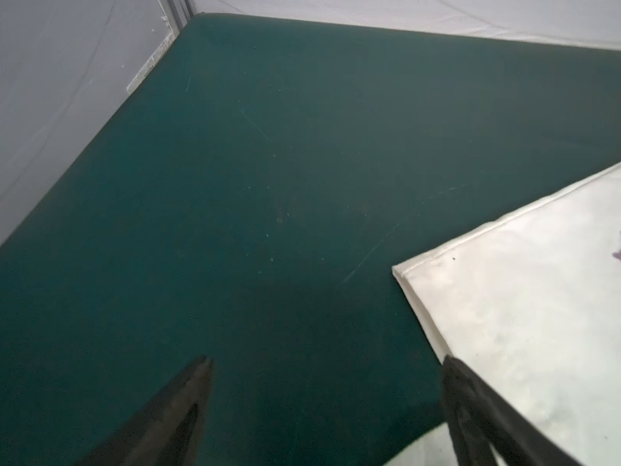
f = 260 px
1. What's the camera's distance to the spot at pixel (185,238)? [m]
Around 0.189 m.
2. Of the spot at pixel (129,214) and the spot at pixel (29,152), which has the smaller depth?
the spot at pixel (129,214)
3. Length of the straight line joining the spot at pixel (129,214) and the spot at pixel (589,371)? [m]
That's roughly 0.300 m.
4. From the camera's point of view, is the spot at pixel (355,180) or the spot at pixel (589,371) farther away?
The spot at pixel (355,180) is deeper.
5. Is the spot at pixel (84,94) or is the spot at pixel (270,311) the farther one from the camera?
I'd go with the spot at pixel (84,94).
